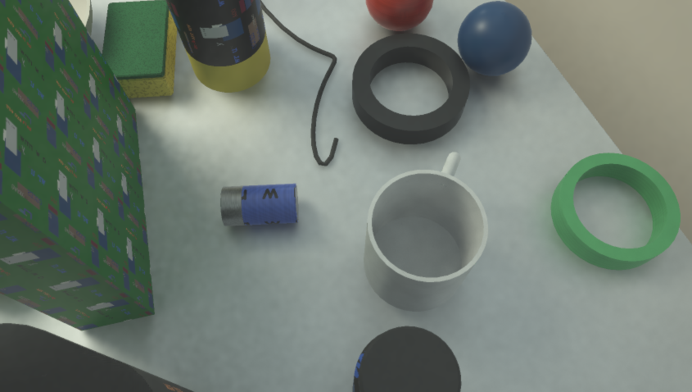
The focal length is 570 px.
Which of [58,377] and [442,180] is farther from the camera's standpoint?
[442,180]

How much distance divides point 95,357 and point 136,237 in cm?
22.4

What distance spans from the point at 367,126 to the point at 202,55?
0.158 meters

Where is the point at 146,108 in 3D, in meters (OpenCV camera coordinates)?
(-0.188, -0.082, 0.535)

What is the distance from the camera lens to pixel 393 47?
535mm

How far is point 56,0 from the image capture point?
0.380m

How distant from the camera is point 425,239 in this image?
477 millimetres

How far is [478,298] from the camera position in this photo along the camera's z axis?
460 millimetres

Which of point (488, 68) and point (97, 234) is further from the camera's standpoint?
point (488, 68)

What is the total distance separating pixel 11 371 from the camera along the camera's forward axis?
18.9 centimetres

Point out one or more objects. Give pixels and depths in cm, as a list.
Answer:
- sponge (141, 47): 52.0 cm
- ball (495, 38): 49.5 cm

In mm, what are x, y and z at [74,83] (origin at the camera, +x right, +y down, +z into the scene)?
(-181, -75, 379)

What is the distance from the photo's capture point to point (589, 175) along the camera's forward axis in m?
0.499

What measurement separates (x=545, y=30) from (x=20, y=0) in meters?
0.817

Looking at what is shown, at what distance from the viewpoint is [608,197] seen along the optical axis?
0.498 meters

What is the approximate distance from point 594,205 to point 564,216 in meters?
0.049

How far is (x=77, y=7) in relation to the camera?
551 millimetres

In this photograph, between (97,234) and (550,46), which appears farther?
(550,46)
